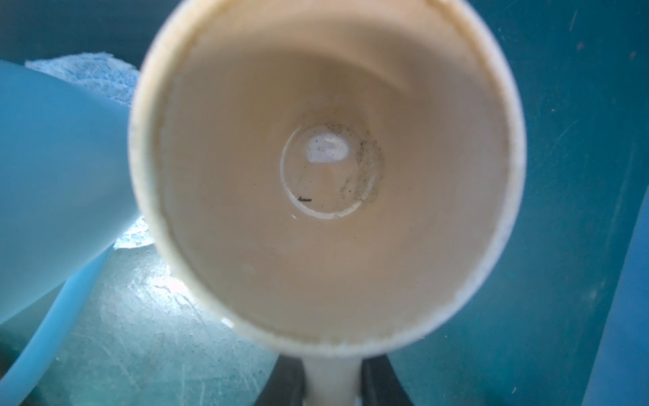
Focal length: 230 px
Which is more close to camera, point (593, 305) or point (544, 23)? Answer: point (544, 23)
Which is more close to camera, point (59, 53) or point (139, 343)? Answer: point (59, 53)
Which is more close to camera, point (523, 277) or point (584, 367)? Answer: point (523, 277)
How far are point (593, 305) and point (59, 53) from each other? Answer: about 0.41 metres
how far away is point (528, 261) from the camera in this shot Answer: about 0.18 metres
How far are point (544, 23) and point (139, 343) from each other? Answer: about 0.34 metres
